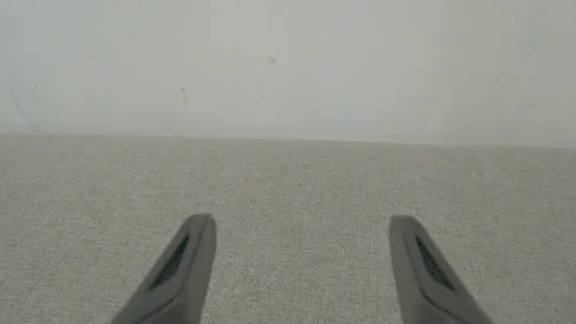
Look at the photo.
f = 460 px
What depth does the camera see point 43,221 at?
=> approx. 34.7 cm
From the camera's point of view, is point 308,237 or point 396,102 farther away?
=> point 396,102
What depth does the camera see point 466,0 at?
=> approx. 49.2 cm
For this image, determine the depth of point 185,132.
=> approx. 65.2 cm
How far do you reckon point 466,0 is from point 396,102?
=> approx. 14.1 cm
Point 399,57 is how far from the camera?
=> approx. 54.0 cm
